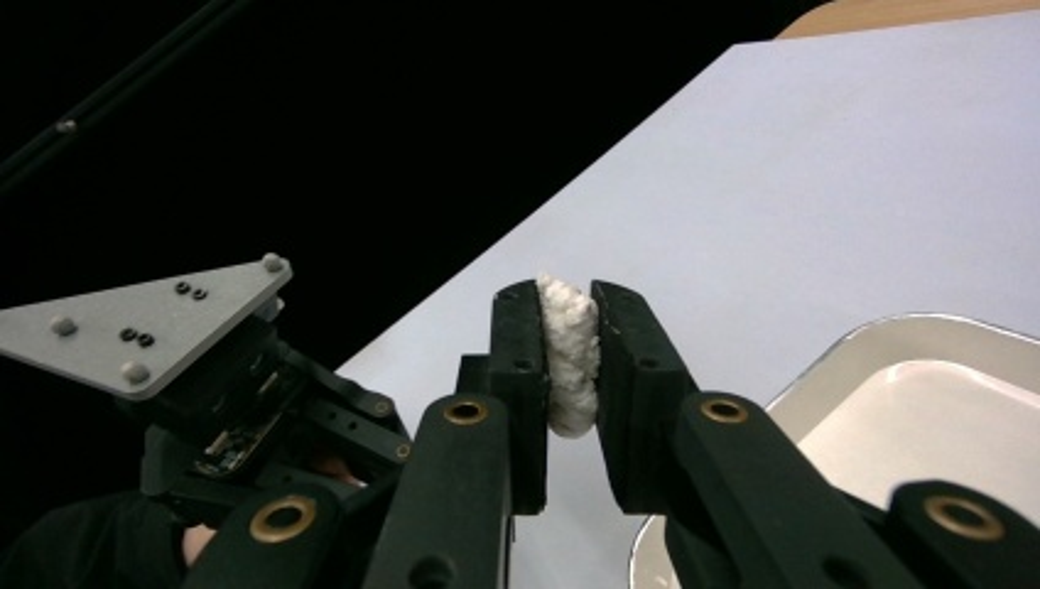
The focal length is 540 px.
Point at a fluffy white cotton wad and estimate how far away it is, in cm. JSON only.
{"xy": [567, 310], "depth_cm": 10.0}
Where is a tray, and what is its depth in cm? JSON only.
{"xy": [911, 408], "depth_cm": 18.6}
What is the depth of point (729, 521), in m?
0.055
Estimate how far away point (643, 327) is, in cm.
8.7
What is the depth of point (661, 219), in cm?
37.2
